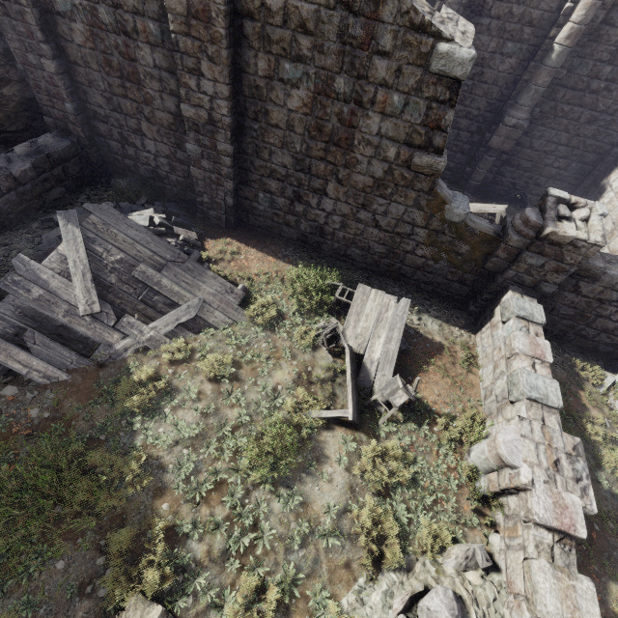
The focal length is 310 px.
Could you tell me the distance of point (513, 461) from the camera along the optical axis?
553 centimetres

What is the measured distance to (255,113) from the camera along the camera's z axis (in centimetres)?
767

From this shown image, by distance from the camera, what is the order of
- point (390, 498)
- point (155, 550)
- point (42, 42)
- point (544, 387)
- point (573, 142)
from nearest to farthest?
point (155, 550)
point (390, 498)
point (544, 387)
point (42, 42)
point (573, 142)

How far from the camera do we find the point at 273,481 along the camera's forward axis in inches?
227

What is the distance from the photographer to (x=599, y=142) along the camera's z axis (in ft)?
43.5

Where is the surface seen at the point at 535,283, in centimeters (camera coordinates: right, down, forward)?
(611, -69, 834)

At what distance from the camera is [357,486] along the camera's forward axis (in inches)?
238

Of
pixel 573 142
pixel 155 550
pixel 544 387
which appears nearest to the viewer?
pixel 155 550

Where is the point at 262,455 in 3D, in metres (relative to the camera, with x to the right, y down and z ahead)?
(-0.90, 2.80, 5.92)

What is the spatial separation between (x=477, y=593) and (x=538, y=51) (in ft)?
55.6

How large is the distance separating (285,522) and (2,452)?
5.03 m

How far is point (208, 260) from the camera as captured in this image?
9195mm

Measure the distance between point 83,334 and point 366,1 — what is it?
859cm

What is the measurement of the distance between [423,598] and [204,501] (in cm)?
388

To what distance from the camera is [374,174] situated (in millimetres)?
7883

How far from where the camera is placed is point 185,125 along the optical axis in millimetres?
8039

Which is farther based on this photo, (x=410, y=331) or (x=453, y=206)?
(x=410, y=331)

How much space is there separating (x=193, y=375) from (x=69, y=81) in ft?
29.3

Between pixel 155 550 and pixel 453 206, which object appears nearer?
pixel 155 550

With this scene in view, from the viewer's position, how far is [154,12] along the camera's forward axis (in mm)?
6730

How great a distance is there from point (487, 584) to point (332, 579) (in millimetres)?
2632

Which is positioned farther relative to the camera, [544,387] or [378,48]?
[544,387]

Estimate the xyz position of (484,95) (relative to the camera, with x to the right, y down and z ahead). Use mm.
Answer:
(7568, -9236, 13344)
